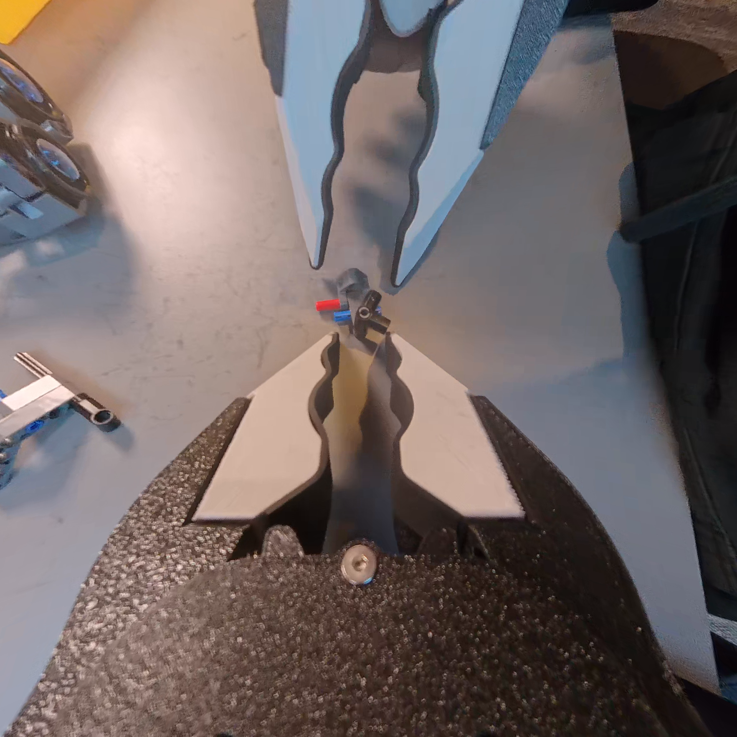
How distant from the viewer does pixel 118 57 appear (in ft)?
0.600

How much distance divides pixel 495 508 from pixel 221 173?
206 millimetres

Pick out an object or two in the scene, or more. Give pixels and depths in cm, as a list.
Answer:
- grey table (179, 239): 16.1 cm
- black axle (33, 365): 13.6 cm
- small brick assembly (356, 309): 16.0 cm
- black bag (686, 279): 14.5 cm

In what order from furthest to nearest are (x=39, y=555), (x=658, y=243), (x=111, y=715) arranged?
(x=658, y=243) → (x=39, y=555) → (x=111, y=715)

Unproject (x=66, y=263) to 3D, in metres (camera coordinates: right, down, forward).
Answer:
(-0.149, -0.052, 0.153)

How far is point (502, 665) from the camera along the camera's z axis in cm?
4.2

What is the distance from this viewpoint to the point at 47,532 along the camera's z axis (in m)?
0.127

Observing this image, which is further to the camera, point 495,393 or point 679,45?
point 679,45

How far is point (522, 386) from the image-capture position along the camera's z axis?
159 mm

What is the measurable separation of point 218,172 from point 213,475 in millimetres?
175

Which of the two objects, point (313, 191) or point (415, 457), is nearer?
point (415, 457)

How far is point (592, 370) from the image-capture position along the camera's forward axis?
164 mm

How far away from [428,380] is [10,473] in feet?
0.572

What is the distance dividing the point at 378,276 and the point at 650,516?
0.587 feet

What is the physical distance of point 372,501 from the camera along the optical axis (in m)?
0.140

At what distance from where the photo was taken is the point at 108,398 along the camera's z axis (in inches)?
5.54

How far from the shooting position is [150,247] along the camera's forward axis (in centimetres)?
15.9

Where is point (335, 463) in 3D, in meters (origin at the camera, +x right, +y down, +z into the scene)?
(-0.015, 0.044, 0.143)
